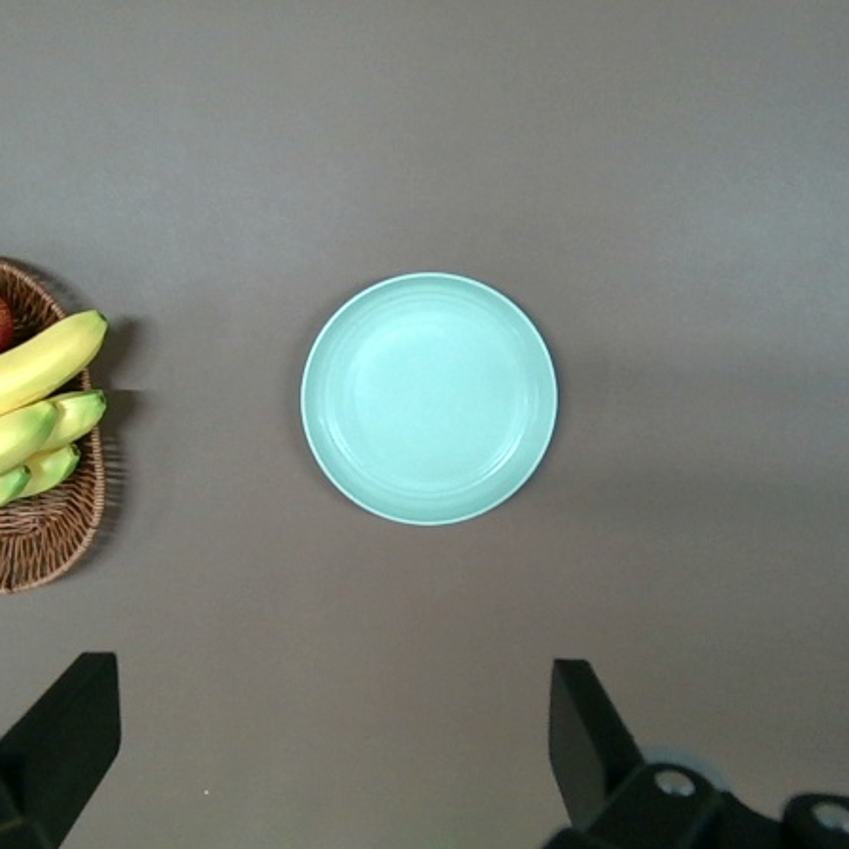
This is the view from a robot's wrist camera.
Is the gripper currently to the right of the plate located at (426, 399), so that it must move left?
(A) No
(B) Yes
(A)
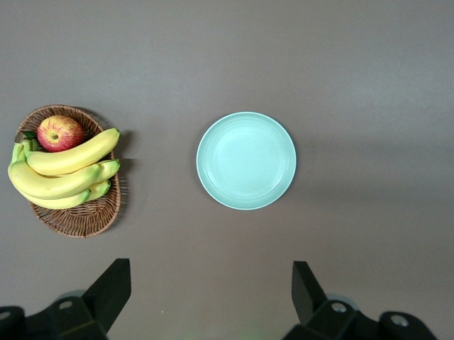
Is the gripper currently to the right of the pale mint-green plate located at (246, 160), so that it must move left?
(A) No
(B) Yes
(A)
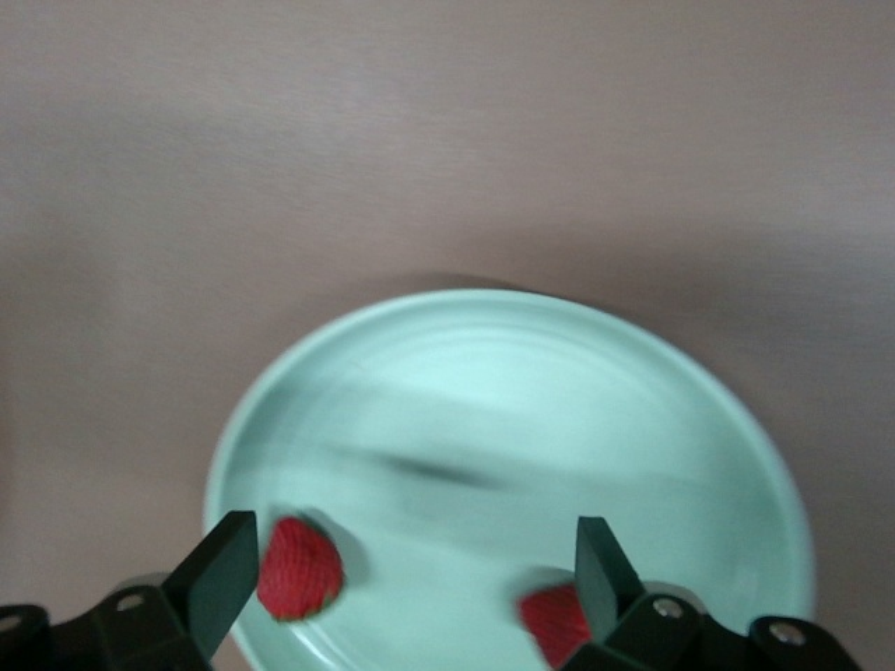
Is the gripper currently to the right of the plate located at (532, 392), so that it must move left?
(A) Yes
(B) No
(B)
